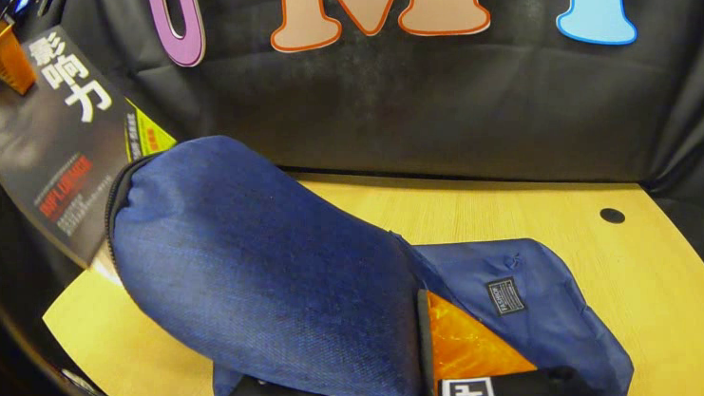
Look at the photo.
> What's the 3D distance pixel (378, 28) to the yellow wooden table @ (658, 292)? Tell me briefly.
That's roughly 65.6 cm.
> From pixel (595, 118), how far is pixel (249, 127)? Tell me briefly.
70.3 cm
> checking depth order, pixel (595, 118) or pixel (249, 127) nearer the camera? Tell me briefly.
Pixel (595, 118), by the look of it.
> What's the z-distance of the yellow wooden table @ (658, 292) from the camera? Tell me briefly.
Approximately 26.0 cm.
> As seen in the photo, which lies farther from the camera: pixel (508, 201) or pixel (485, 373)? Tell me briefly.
Farther: pixel (508, 201)
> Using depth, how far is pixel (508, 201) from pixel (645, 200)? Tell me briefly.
Somewhere around 34.3 cm.
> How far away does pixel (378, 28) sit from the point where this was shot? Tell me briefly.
It's about 41.8 cm away.
